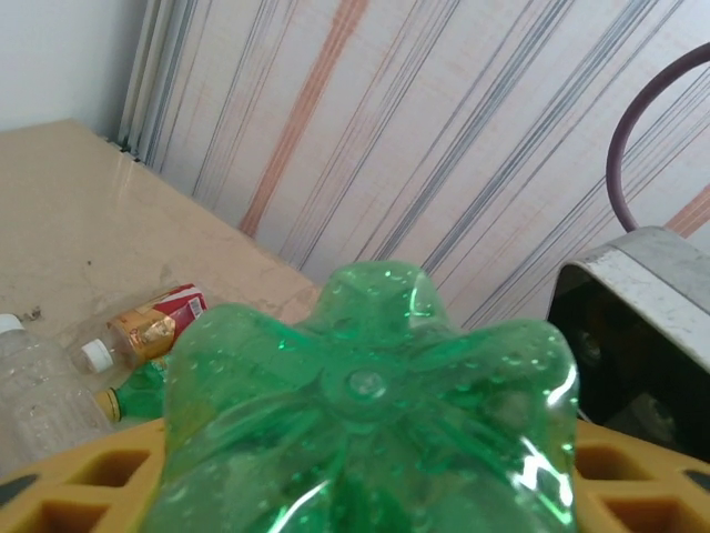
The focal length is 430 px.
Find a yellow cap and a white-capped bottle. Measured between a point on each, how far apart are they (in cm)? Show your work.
Yellow cap: at (107, 400), depth ≈ 38.5 cm
White-capped bottle: at (50, 413), depth ≈ 35.8 cm
Gap in the image plane ≈ 3.2 cm
Depth gap = 38.5 - 35.8 = 2.7 cm
Total distance = √(gap in the image plane² + depth gap²) = √(3.2² + 2.7²) = 4.2 cm
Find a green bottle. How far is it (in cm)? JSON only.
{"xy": [363, 416], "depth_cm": 6.0}
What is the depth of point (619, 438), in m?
0.071
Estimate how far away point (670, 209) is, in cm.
56.2
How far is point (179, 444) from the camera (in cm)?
6.7
